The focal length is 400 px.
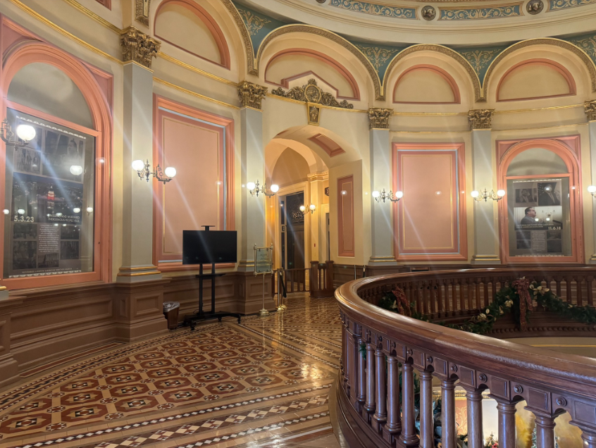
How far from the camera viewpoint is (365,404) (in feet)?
8.34

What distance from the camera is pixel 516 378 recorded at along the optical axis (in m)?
1.37

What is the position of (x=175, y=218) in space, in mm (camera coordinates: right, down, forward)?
(-2202, -95, 7148)

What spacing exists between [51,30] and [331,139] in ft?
21.9

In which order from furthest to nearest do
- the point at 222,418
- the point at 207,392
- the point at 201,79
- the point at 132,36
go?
the point at 201,79 > the point at 132,36 > the point at 207,392 > the point at 222,418

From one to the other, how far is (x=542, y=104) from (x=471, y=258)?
437 centimetres

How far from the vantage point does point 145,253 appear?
20.5ft

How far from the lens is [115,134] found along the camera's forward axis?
19.8 ft

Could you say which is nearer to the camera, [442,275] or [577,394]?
[577,394]

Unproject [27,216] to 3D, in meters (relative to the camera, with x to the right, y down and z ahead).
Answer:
(-3.25, -0.09, 4.80)

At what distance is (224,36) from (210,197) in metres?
3.32

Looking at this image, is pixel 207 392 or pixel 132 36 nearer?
pixel 207 392

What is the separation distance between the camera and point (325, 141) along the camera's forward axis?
35.4ft

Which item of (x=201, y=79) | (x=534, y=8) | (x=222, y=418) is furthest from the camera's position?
(x=534, y=8)

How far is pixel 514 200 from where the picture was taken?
34.6ft

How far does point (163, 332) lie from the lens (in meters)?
6.29

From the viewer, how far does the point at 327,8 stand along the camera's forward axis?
934 cm

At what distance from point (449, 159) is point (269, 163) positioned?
22.5 feet

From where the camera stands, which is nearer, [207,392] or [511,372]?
[511,372]

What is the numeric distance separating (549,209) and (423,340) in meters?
10.4

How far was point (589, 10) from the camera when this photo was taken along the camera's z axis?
9.43 meters

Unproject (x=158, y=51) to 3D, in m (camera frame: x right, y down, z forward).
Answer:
(-2.33, -2.88, 6.64)

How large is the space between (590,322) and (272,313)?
5.49 m
